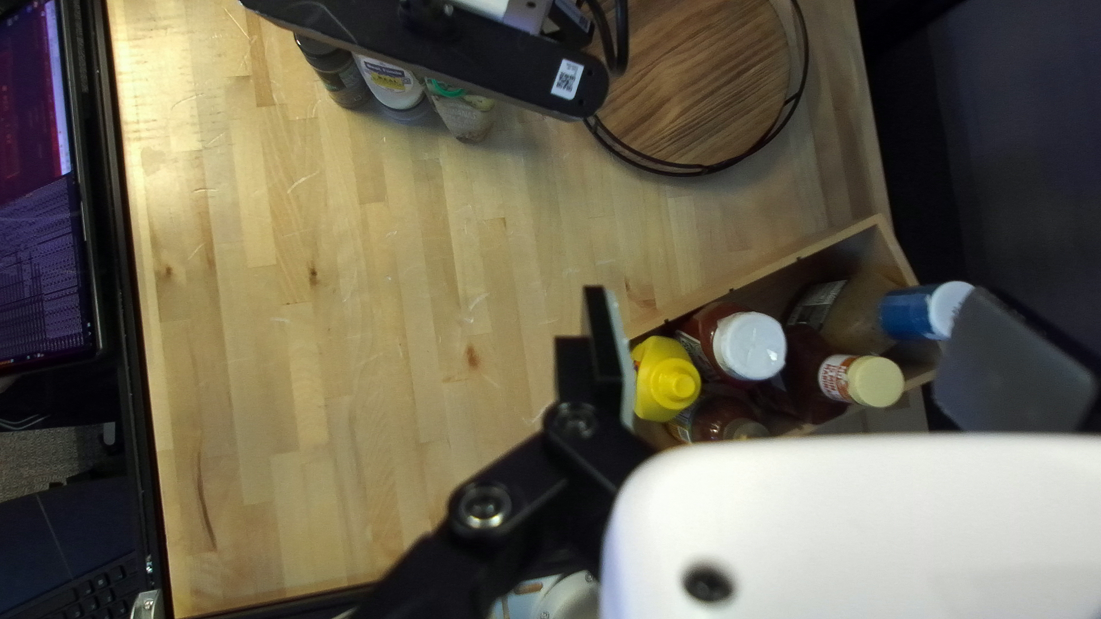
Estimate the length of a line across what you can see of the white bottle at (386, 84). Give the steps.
Real span ≈ 5.4 cm
Endpoints: (362, 76), (423, 96)
Span in the image = √((423 − 362)² + (96 − 76)²) = 64 px
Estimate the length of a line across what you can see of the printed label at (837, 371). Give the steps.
Real span ≈ 3.4 cm
Endpoints: (835, 399), (839, 354)
Span in the image = √((839 − 835)² + (399 − 354)²) = 45 px
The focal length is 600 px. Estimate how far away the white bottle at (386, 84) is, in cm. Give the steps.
Depth = focal length × real span / span in the image = 600 × 5.4 / 64 = 50.6 cm
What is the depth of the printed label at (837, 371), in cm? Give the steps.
Depth = focal length × real span / span in the image = 600 × 3.4 / 45 = 45.3 cm
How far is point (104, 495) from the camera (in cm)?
74.9
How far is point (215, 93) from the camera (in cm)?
58.9
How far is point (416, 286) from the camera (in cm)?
59.5
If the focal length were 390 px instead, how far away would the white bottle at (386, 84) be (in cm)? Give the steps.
Depth = focal length × real span / span in the image = 390 × 5.4 / 64 = 32.9 cm
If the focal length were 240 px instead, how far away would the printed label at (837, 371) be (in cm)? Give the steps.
Depth = focal length × real span / span in the image = 240 × 3.4 / 45 = 18.1 cm
